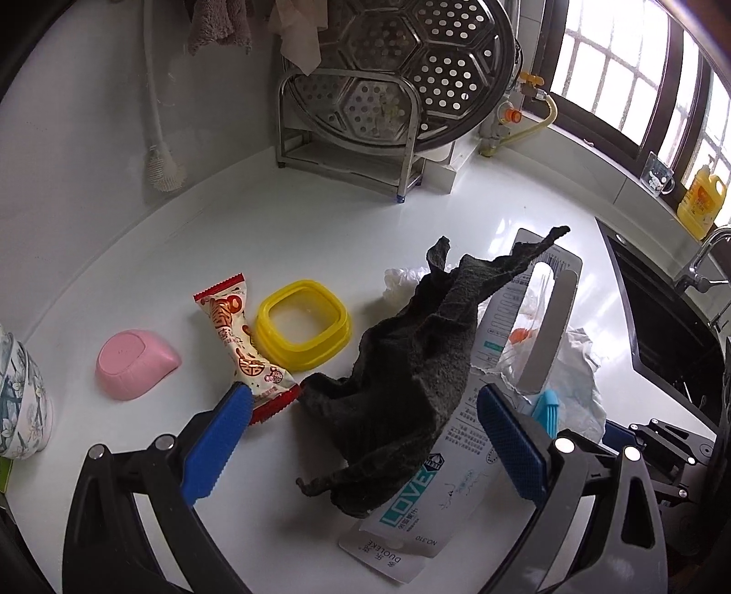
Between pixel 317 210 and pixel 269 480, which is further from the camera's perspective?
pixel 317 210

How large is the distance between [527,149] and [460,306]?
64.5 centimetres

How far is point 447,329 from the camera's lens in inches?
4.47

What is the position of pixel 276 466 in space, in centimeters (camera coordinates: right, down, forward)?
(-5.7, 10.2, 15.2)

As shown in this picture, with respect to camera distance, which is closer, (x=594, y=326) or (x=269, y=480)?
(x=269, y=480)

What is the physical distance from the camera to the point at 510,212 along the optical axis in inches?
15.17

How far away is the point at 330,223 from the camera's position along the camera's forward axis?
0.312 metres

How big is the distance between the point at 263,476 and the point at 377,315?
15.4cm

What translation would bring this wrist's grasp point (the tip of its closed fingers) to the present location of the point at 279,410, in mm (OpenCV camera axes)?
(-52, 29, 28)

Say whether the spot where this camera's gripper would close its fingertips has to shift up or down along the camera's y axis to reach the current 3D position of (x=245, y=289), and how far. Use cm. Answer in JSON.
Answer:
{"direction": "up", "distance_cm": 4.9}

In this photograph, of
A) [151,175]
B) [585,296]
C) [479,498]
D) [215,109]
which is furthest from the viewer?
[585,296]

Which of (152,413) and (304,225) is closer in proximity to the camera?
(152,413)

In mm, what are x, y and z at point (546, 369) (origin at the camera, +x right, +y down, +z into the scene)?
(98, 34, 125)

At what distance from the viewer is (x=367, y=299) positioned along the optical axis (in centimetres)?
24.5

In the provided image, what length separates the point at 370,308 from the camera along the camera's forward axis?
240 mm

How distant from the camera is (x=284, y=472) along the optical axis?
150 mm

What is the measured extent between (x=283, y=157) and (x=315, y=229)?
18.5cm

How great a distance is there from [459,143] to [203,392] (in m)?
0.459

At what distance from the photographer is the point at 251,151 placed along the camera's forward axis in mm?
344

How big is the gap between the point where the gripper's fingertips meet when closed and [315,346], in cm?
7.2

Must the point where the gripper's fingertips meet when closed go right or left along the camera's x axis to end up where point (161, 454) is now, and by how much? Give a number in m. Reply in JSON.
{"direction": "left", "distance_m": 0.059}

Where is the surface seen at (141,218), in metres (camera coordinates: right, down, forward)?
(-0.262, -0.103, 0.239)

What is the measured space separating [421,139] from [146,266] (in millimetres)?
357

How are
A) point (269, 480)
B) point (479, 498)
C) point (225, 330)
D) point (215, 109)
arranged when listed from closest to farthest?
1. point (479, 498)
2. point (269, 480)
3. point (225, 330)
4. point (215, 109)

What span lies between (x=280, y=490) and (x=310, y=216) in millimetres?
285

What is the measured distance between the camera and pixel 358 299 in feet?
0.801

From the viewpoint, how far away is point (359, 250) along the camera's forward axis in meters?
0.286
